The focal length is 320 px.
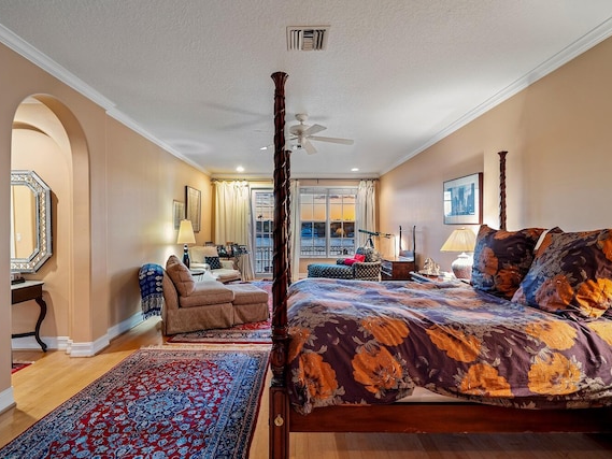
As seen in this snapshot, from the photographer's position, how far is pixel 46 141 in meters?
3.23

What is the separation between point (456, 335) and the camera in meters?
1.60

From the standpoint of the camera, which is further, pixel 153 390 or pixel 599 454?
pixel 153 390

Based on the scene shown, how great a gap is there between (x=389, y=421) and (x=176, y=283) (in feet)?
9.69

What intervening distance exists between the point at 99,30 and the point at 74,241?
1976 mm

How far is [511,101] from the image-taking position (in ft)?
10.2

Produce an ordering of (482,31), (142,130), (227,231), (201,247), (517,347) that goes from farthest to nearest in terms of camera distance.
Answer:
1. (227,231)
2. (201,247)
3. (142,130)
4. (482,31)
5. (517,347)

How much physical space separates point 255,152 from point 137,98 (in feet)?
7.89

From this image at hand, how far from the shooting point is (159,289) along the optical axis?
4.05 m

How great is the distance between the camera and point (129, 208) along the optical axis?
3934 mm

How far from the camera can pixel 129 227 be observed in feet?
12.9

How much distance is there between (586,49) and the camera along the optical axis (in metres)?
2.33

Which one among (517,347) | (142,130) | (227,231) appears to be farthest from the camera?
(227,231)

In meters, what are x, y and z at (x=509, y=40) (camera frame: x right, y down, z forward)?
(1.42, -1.33, 2.32)

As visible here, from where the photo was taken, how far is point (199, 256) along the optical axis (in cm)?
601

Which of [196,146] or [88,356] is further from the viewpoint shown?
[196,146]

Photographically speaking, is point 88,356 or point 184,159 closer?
point 88,356

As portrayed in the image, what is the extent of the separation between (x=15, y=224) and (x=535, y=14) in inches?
185

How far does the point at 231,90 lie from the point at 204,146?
2280 millimetres

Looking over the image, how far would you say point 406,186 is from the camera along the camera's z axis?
601cm

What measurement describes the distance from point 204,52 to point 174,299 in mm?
2645

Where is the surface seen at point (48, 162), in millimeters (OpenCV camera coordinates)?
(-2665, -690, 3237)

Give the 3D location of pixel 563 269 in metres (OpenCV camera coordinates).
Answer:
(1.42, 0.22, 1.85)
